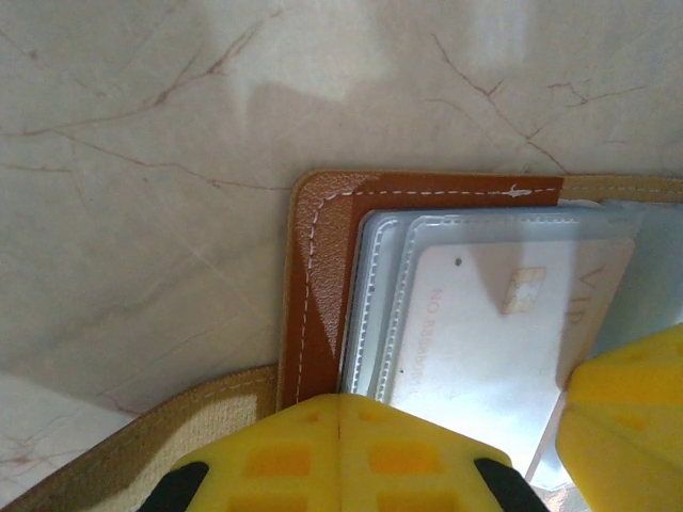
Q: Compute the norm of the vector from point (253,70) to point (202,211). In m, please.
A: 0.023 m.
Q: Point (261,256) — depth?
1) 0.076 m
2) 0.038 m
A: 1
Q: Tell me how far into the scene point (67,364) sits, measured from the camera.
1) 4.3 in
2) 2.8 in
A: 2
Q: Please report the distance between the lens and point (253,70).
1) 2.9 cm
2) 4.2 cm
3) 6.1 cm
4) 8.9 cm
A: 3
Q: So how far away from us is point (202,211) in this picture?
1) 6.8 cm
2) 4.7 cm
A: 1
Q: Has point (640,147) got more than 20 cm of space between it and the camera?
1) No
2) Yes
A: 1
